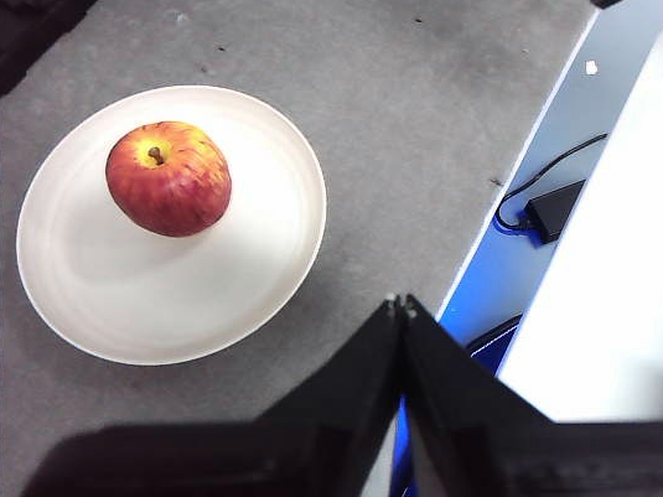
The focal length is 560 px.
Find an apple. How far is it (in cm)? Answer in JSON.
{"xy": [166, 174], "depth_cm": 33.4}
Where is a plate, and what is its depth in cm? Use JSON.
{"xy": [134, 295], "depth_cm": 37.5}
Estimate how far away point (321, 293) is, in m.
0.39
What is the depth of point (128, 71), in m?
0.46
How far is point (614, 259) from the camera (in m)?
0.40
